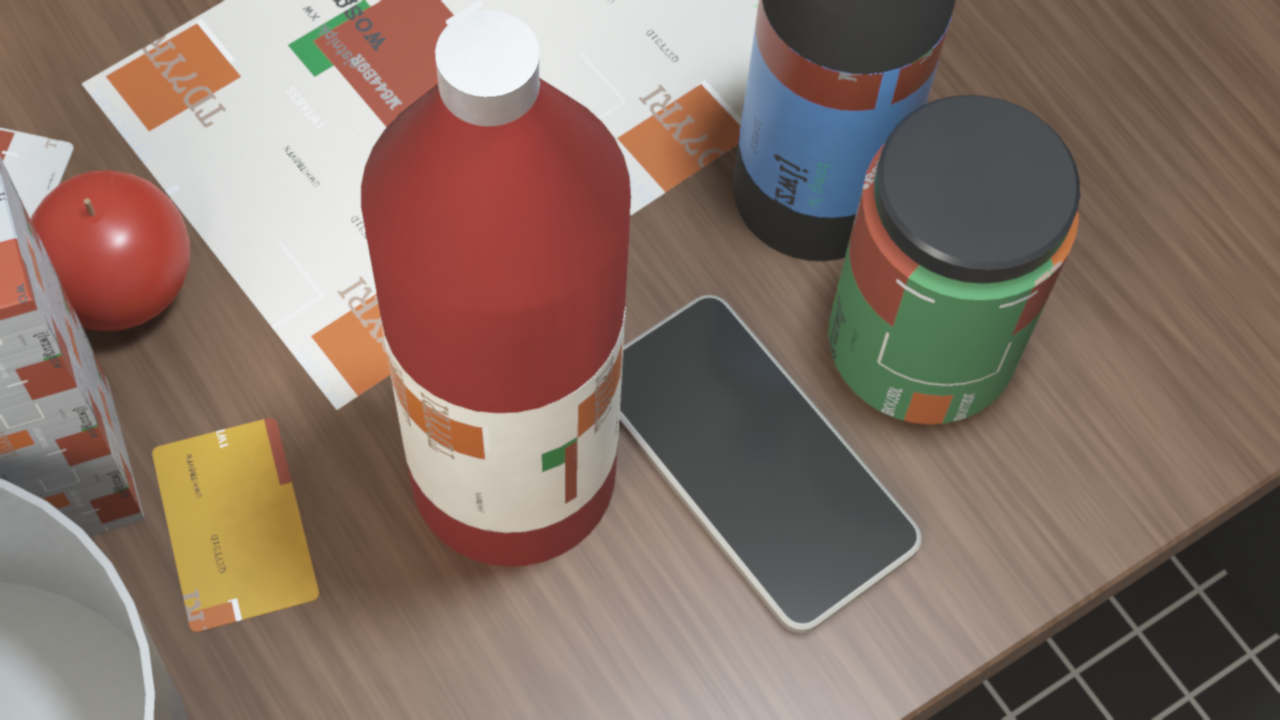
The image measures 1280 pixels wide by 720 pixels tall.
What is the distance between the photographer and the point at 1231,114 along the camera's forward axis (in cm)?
95.8

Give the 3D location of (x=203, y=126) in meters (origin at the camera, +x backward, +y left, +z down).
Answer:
(-0.937, 0.202, -0.108)

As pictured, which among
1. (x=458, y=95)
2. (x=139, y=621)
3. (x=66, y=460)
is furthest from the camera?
(x=66, y=460)

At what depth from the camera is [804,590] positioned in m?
0.839

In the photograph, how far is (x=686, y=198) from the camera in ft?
3.047

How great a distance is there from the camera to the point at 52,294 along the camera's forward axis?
747 mm

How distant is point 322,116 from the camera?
3.089 feet

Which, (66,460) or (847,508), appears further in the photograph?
(847,508)

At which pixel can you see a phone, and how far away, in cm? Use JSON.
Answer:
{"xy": [760, 465], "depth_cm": 86.3}

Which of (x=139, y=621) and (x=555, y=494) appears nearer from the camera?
(x=139, y=621)

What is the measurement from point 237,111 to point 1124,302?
16.38 inches

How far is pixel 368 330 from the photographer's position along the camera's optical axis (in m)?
0.894

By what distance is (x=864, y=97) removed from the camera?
79.6cm

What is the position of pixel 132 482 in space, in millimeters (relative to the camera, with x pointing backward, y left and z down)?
(-845, 212, 51)

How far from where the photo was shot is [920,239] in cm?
76.0

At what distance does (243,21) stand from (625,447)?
0.933 ft

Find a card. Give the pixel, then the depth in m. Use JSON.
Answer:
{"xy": [234, 525], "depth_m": 0.851}

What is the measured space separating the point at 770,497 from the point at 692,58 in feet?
0.753

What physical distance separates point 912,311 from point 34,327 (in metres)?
0.330
